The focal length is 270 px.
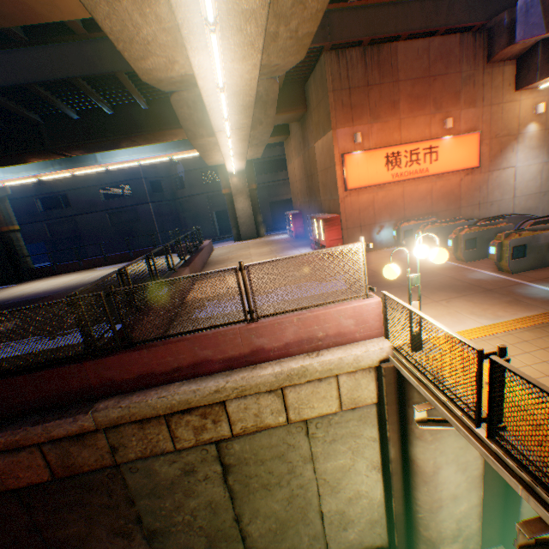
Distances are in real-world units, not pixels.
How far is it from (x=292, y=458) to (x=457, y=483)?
3560 mm

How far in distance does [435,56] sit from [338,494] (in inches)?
664

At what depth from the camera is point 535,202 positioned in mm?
14375

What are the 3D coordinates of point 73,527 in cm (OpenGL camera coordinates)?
(-436, -548, -595)

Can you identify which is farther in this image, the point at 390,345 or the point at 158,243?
the point at 158,243

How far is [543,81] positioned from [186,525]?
2046 cm

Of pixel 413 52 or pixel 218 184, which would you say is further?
pixel 218 184

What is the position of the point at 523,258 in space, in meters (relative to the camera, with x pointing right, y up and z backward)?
(7.31, 0.47, -8.05)

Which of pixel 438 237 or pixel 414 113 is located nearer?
pixel 438 237

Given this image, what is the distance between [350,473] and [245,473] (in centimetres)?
250

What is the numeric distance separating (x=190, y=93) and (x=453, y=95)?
38.3 ft

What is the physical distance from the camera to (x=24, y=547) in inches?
234

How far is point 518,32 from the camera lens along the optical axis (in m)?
10.9

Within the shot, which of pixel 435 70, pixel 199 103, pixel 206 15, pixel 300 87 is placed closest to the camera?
pixel 206 15

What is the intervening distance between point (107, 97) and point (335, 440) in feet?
55.1

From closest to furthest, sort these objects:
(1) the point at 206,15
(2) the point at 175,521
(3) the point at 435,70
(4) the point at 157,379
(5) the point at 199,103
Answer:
(1) the point at 206,15 < (4) the point at 157,379 < (2) the point at 175,521 < (5) the point at 199,103 < (3) the point at 435,70

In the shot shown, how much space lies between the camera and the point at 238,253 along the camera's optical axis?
19953mm

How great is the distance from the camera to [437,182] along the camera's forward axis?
13477 mm

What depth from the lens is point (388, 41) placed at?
508 inches

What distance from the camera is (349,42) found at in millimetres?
11742

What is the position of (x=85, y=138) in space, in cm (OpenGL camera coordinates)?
(-982, 706, -1425)

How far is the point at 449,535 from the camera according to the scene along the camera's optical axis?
6266 millimetres

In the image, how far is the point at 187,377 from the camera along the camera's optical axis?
18.4ft
